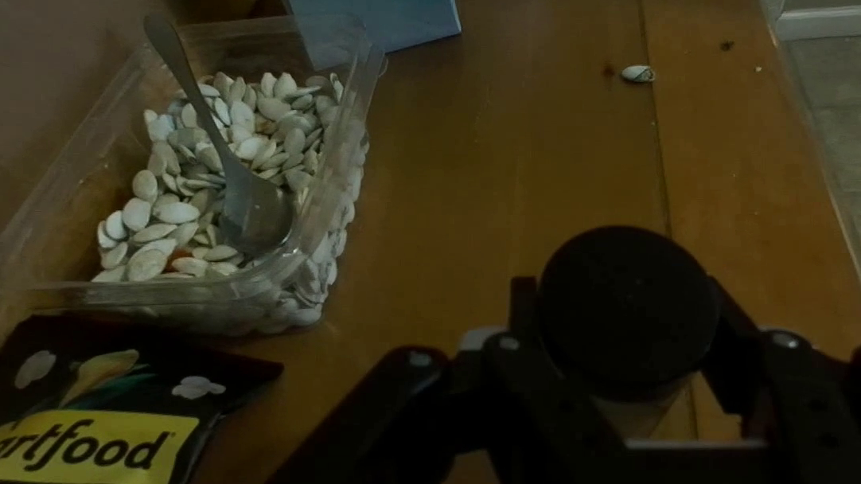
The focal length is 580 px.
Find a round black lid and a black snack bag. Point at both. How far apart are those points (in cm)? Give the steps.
Round black lid: pixel (629, 305), depth: about 13.5 cm
Black snack bag: pixel (92, 426), depth: about 21.5 cm
Gap in the image plane: about 18.9 cm
Depth gap = 21.5 - 13.5 = 8.0 cm
Total distance = sqrt(gap in the image plane^2 + depth gap^2) = sqrt(18.9^2 + 8.0^2) = 20.5 cm
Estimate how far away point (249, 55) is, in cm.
34.3
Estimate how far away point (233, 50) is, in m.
0.342
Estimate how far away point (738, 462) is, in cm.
9.3
